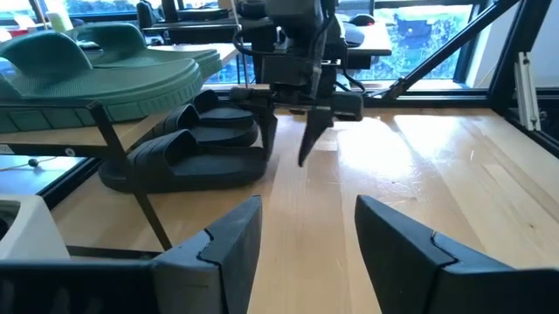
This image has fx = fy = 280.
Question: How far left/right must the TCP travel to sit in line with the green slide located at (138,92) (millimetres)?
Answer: Left 124 mm.

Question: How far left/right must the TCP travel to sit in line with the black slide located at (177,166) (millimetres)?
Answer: Left 162 mm.

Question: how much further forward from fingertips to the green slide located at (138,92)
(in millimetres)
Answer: Roughly 130 mm.

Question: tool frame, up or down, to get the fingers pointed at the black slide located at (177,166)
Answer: Down.

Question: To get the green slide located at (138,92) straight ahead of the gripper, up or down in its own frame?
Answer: Up.

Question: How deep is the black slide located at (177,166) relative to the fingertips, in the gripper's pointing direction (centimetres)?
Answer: Roughly 28.5 cm.

